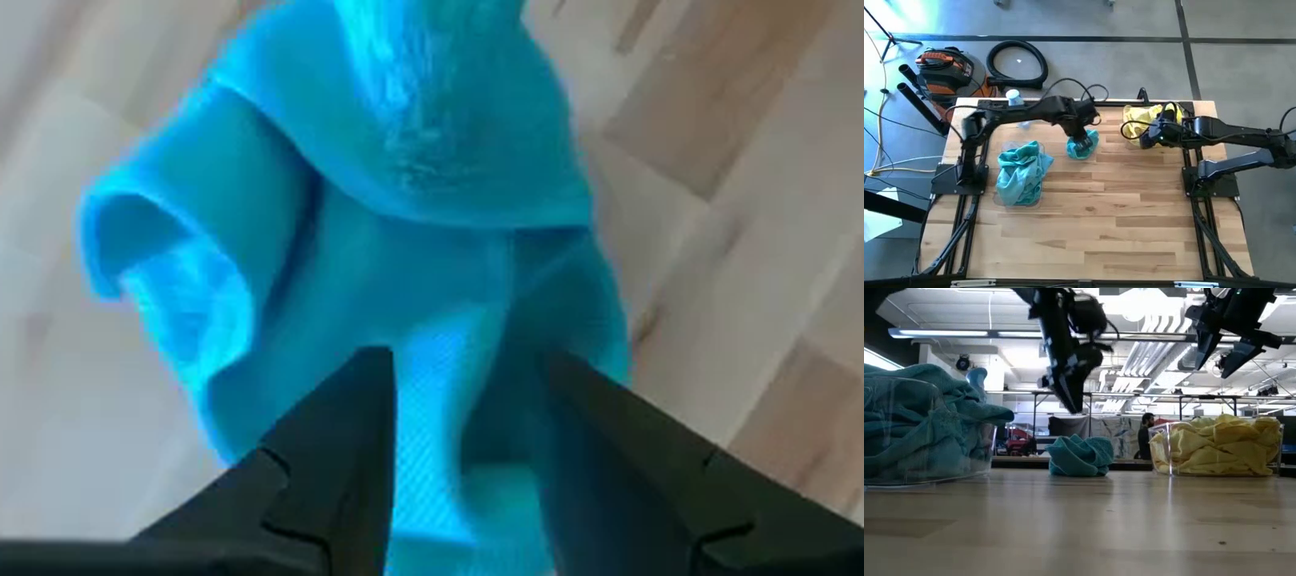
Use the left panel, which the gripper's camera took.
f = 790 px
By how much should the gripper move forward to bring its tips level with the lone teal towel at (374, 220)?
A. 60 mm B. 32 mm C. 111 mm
A
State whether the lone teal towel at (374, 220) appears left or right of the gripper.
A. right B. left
B
